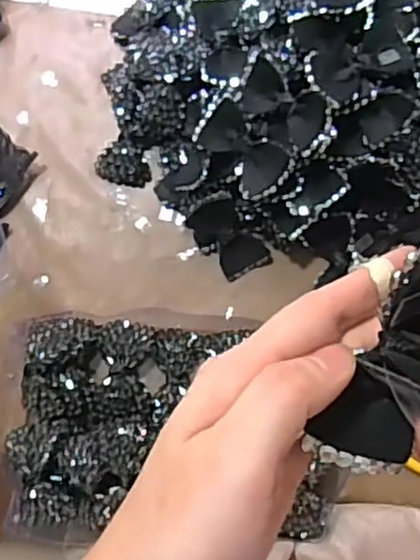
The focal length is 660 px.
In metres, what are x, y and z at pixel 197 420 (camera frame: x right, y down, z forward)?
(-0.004, 0.045, 0.209)

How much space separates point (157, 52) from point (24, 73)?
0.163m

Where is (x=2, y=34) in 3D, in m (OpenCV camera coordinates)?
(-0.213, -0.249, 0.686)

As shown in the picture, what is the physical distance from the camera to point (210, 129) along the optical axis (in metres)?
0.592

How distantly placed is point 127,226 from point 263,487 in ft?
1.610

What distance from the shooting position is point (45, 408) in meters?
0.596

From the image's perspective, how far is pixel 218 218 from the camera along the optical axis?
0.637m

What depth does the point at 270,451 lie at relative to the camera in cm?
20.0

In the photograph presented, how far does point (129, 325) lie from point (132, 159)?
6.47 inches

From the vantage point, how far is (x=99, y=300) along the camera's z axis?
25.68 inches

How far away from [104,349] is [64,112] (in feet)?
0.832

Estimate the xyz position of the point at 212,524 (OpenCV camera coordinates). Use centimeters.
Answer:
(0.1, 7.3, 19.2)

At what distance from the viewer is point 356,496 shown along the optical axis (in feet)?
2.003

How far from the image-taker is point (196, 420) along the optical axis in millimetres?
209

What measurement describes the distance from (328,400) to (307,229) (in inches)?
17.50

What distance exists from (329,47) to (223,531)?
1.579 feet

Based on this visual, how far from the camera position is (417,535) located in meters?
0.511

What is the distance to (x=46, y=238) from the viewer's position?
662mm
